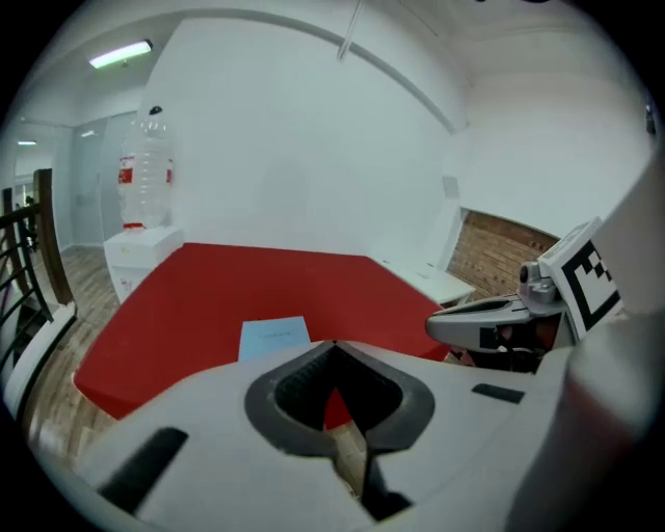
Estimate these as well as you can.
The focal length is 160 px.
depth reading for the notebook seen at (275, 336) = 34 centimeters
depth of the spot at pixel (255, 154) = 64 centimeters
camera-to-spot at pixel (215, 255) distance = 64 centimeters
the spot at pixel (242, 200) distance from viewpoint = 71 centimeters
